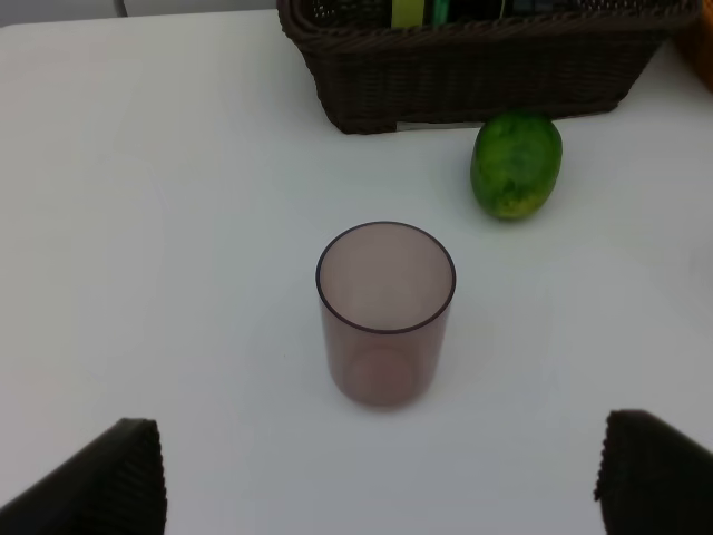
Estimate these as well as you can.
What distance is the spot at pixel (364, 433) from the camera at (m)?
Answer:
I'd say 0.396 m.
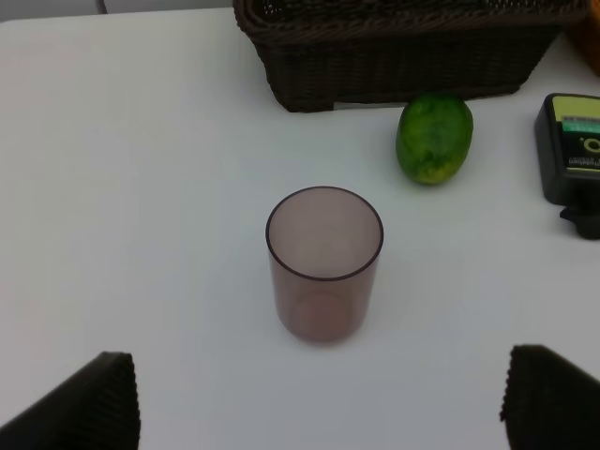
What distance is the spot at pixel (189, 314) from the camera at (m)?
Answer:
I'd say 0.420 m.
